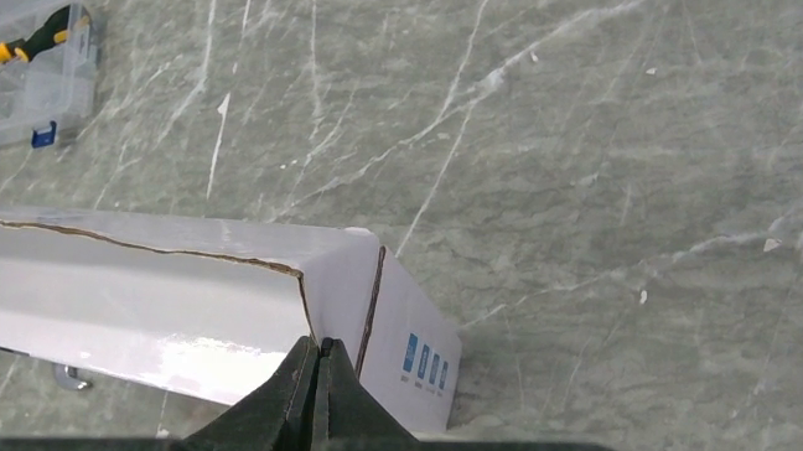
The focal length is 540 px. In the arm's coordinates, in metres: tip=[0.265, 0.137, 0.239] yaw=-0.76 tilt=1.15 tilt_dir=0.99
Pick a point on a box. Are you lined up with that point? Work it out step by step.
Box: pixel (91, 285)
Going straight down, the gripper lands at: (401, 371)
Error right in the picture ≈ -0.108 m
Error up in the picture ≈ 0.032 m
Picture right, in the arm's axes = (cos(yaw), sin(yaw)) = (cos(-0.76), sin(-0.76)) = (0.725, -0.689)
Picture up, in the arm's axes = (-sin(yaw), cos(yaw)) = (0.689, 0.725)
Move = error right × picture right + error up × picture up = -0.108 × (0.725, -0.689) + 0.032 × (0.689, 0.725) = (-0.056, 0.098) m
Goal = tip + move = (0.265, 0.137) + (-0.056, 0.098) = (0.209, 0.235) m
Length of the move = √((-0.056)² + 0.098²) = 0.113 m
Lined up (within 0.02 m)? 0.113 ≥ 0.02, so no
